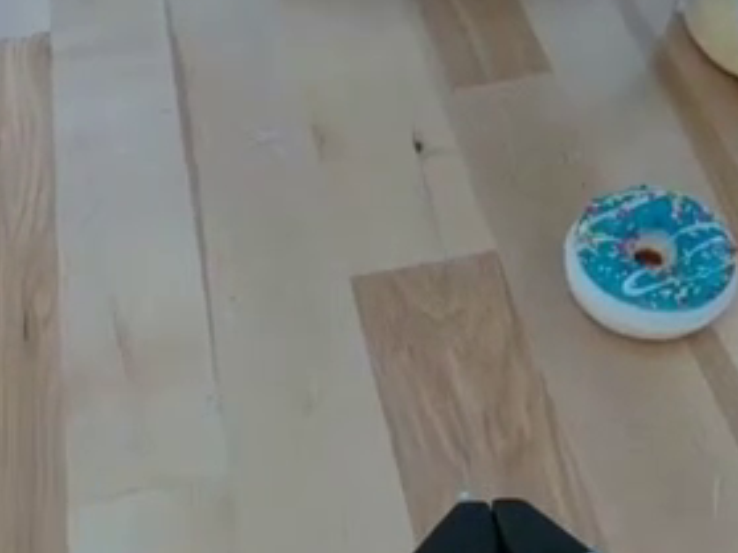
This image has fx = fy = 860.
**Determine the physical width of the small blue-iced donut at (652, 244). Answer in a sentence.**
To fit around the small blue-iced donut at (652, 244), the fingers should spread 0.048 metres.

